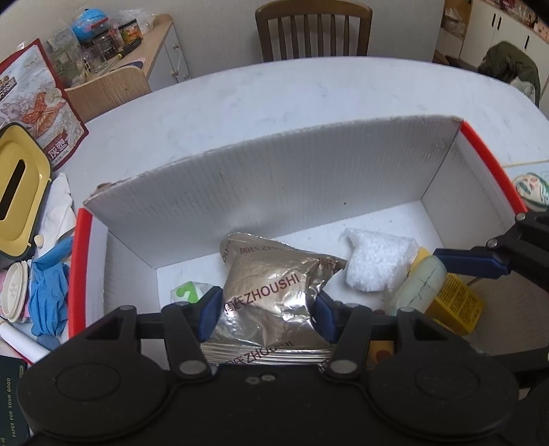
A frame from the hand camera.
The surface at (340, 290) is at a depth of 19 centimetres.
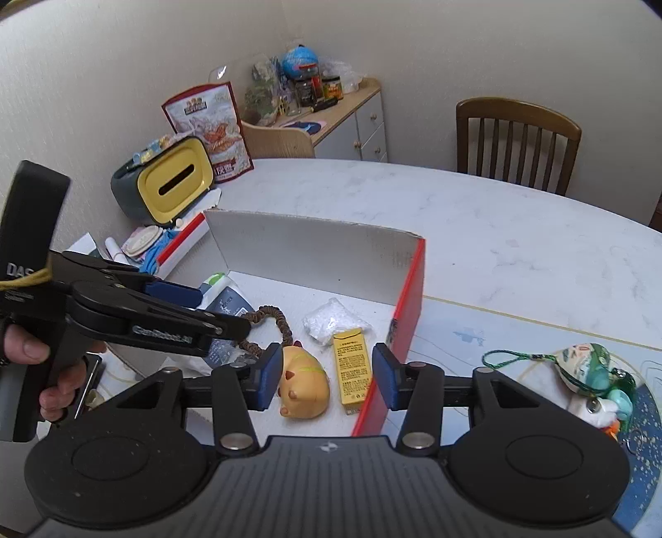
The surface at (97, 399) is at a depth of 30 centimetres.
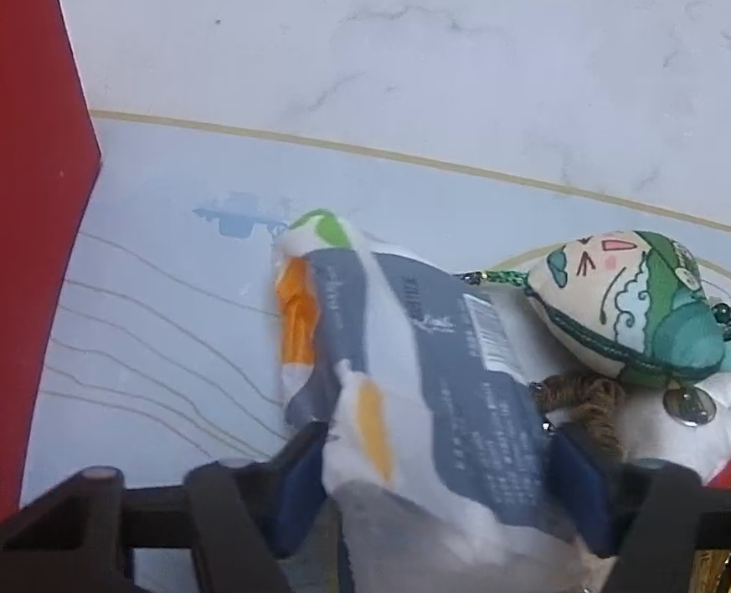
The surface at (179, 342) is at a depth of 20 centimetres.
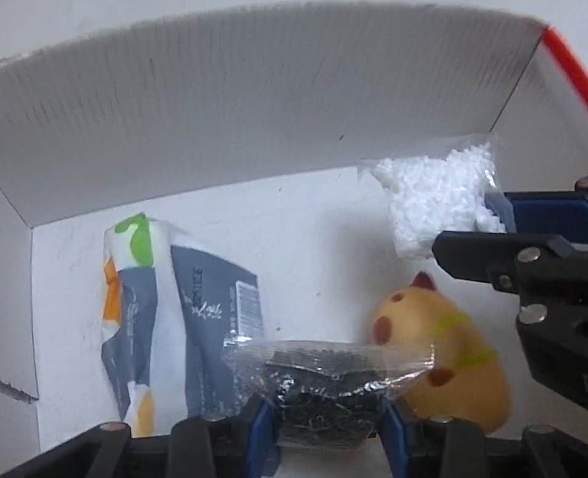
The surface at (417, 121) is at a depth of 23 centimetres.
